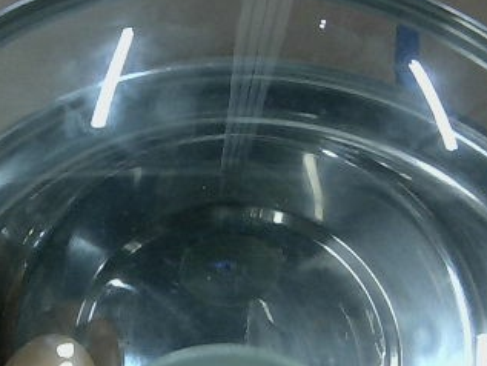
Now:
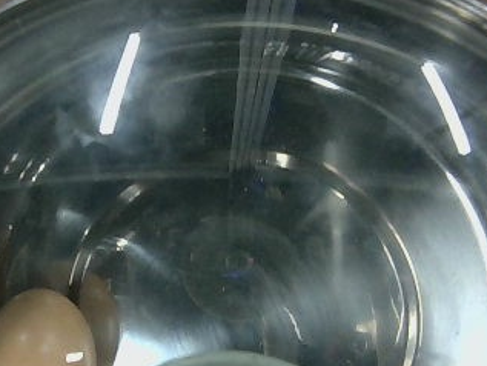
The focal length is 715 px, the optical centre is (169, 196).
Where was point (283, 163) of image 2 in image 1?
[274, 213]
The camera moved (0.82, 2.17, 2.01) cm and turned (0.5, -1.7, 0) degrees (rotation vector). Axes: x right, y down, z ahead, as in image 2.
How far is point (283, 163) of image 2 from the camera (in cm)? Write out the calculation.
In image 1: (274, 213)
Lens distortion: small
Without the rotation = (274, 213) rotated by (-0.5, 1.7, 0) degrees = (296, 219)
Disparity in y = 219 - 163 = 56 px
Pixels from centre = 219 - 196 = 23 px
Depth = (focal length * move down - pixels from centre * move ahead) / disparity = (715 * 2.17 - 23 * 2.01) / 56 = (1551.55 - 46.23) / 56 = 1505.32 / 56 = 26.9 cm
